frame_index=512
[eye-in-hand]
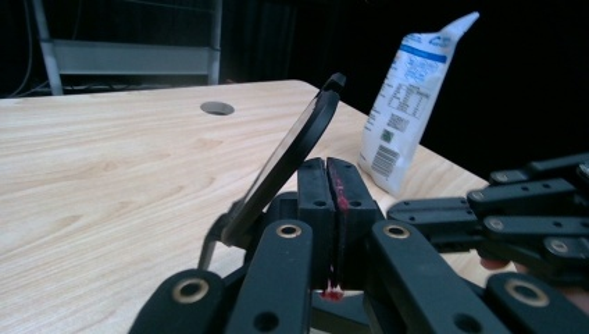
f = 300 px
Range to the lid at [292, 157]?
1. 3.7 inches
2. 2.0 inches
1.
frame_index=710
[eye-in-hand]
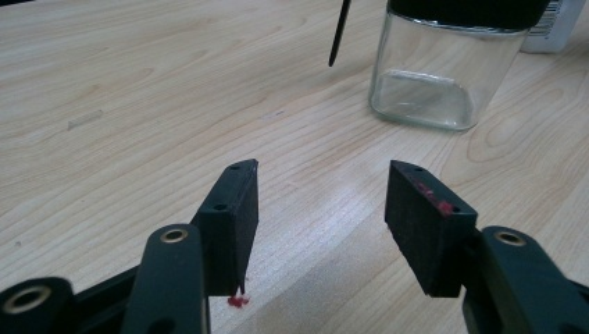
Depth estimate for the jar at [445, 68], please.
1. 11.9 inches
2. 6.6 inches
2.
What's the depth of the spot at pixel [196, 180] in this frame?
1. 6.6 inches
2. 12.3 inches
1.
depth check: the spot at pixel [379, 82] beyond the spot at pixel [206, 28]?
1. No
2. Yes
1.
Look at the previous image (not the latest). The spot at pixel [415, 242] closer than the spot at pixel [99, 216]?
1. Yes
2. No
1.
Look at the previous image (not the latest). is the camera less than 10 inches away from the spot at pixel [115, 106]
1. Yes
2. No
2.
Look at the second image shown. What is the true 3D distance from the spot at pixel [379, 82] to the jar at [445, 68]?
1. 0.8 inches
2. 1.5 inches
2.
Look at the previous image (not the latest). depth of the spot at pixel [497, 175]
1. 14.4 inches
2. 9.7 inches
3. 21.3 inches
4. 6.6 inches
4.
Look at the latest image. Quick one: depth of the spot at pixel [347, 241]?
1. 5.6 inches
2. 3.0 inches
1.
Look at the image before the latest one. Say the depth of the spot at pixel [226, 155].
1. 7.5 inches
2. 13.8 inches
2.
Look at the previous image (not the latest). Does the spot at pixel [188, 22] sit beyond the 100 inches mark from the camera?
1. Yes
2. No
2.
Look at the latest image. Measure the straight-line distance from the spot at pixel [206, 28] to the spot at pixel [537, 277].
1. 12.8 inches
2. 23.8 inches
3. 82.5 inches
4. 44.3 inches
1.
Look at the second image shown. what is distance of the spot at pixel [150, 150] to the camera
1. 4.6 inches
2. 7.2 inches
2.
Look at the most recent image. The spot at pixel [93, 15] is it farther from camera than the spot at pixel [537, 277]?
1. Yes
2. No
1.
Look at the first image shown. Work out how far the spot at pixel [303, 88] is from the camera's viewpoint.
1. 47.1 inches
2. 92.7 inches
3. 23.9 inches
3.
